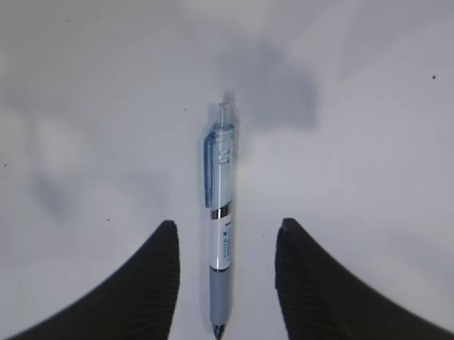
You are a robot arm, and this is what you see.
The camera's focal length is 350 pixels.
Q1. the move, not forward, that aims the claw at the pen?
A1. Left 0.2 cm; up 0.5 cm.

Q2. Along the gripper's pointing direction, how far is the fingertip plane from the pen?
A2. 6.5 cm.

